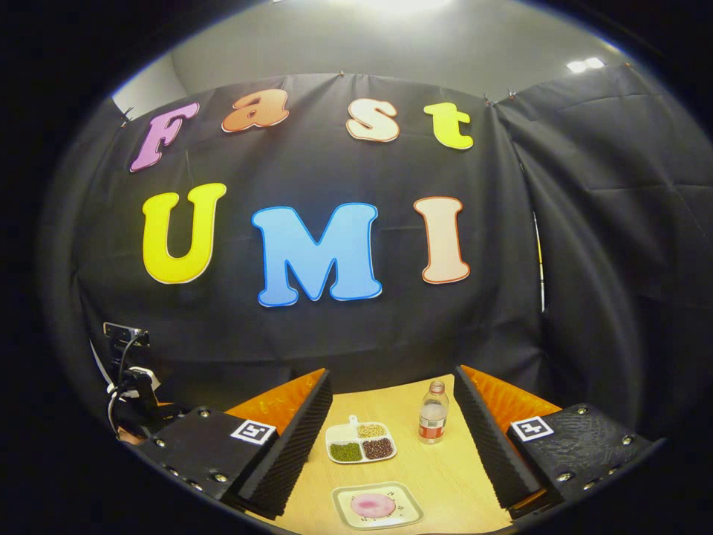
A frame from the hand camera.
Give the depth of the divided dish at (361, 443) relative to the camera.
about 39.8 cm
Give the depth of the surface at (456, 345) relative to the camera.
about 68.6 cm
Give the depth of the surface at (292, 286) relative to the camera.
about 59.4 cm
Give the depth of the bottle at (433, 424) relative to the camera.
about 36.9 cm
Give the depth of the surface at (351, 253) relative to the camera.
about 61.3 cm
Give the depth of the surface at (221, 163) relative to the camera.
about 53.7 cm
